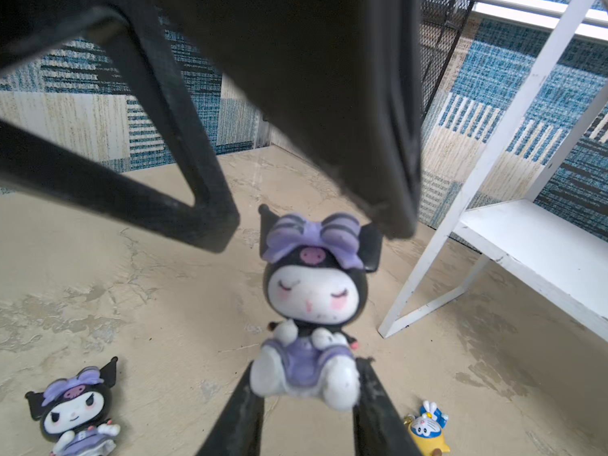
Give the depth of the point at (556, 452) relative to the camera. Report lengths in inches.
10.6 inches.

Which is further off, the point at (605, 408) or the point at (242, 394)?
The point at (605, 408).

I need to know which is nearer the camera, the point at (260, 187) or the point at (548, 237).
The point at (548, 237).

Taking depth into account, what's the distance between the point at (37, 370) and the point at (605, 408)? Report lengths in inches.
23.4 inches.

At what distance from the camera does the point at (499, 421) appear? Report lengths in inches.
11.1 inches.

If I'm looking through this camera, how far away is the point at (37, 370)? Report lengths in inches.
8.7 inches.

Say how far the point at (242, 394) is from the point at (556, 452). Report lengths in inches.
14.5 inches.

